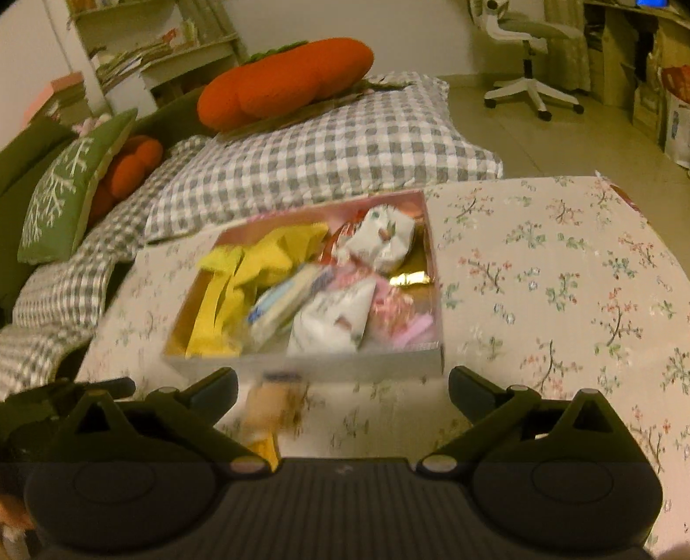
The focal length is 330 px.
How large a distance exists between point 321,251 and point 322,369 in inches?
6.57

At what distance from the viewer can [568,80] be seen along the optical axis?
1.417 meters

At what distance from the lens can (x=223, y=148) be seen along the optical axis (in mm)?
582

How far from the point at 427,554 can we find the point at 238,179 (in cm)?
52.6

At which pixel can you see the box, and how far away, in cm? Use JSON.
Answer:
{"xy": [346, 367], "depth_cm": 23.2}

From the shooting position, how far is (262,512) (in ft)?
0.133

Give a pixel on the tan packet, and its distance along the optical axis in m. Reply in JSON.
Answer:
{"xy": [271, 408], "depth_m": 0.234}

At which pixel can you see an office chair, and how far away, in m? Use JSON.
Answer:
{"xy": [525, 54], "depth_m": 1.238}

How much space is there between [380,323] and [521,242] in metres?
0.187

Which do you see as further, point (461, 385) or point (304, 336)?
point (304, 336)

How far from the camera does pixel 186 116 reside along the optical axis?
0.741 metres

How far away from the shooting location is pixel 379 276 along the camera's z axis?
11.33 inches

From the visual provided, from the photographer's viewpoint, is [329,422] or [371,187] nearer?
[329,422]

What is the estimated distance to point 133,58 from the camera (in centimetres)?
90.9

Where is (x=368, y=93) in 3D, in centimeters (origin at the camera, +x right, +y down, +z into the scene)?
(5.1, -39.8, 61.1)

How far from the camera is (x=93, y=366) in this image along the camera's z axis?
0.349m

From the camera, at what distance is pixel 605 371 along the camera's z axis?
7.49 inches

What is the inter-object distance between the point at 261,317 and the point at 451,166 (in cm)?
32.9

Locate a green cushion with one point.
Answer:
[70,190]

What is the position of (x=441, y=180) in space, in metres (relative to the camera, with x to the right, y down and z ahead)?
(0.134, -0.140, 0.429)

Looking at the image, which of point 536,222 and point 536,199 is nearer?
point 536,222
